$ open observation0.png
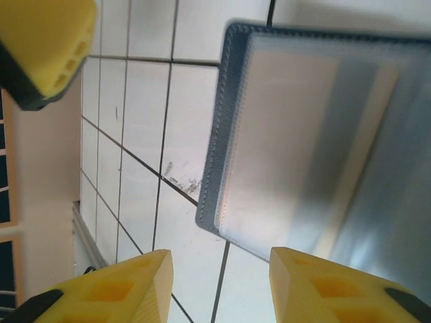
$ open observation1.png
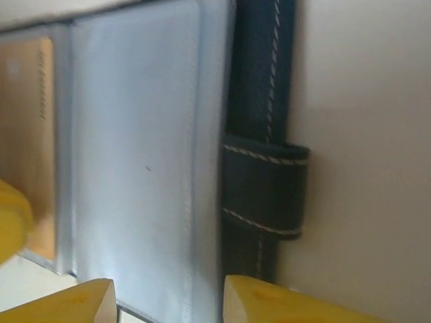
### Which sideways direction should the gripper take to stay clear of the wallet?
right

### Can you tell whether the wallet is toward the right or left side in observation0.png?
right

